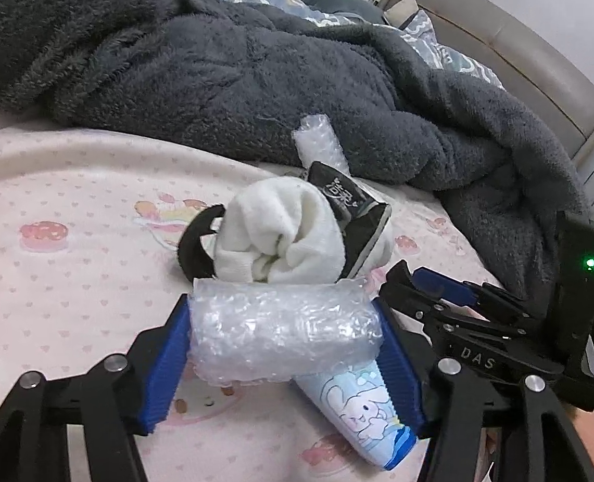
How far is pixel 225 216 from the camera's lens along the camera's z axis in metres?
0.144

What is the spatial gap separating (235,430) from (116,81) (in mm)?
221

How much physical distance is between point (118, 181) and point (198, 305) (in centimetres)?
12.8

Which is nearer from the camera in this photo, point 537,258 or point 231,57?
point 231,57

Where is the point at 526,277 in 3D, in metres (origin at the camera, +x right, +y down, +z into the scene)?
(0.260, 0.046, 0.295)

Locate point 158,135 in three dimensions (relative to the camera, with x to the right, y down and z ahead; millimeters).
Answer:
(-101, -76, 209)

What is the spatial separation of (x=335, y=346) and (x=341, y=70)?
27.3 centimetres

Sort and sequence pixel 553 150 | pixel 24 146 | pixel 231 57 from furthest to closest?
pixel 553 150 > pixel 231 57 > pixel 24 146

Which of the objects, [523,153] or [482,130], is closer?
[523,153]

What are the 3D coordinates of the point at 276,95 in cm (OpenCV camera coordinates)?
(-1.6, -11.6, 23.8)

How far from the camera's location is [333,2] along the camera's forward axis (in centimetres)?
115.0

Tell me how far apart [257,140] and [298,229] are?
12.8cm

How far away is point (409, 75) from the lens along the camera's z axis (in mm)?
360

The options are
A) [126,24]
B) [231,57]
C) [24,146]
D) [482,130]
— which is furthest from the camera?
[482,130]

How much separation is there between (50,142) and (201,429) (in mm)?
187

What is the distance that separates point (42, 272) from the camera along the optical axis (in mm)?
122

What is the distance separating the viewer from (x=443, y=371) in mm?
73

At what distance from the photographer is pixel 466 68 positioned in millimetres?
1111

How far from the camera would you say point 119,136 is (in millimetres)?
183

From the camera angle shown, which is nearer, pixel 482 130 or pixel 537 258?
pixel 537 258

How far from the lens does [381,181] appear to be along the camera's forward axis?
0.337 metres

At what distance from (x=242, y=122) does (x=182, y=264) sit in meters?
0.125

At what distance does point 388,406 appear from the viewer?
0.142 metres
